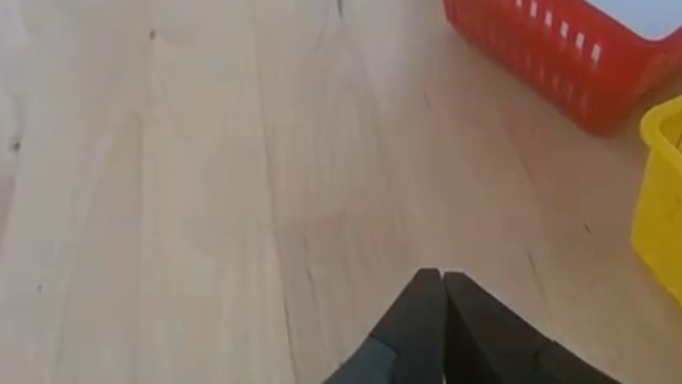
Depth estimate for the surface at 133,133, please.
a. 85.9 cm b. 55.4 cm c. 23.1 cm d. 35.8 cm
c. 23.1 cm
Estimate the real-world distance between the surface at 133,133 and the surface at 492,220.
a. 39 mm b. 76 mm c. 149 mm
c. 149 mm
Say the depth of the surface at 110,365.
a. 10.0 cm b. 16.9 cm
b. 16.9 cm
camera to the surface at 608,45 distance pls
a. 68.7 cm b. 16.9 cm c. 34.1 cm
b. 16.9 cm
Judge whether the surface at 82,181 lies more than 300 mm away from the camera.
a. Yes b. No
b. No
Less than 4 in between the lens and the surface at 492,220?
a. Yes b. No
b. No
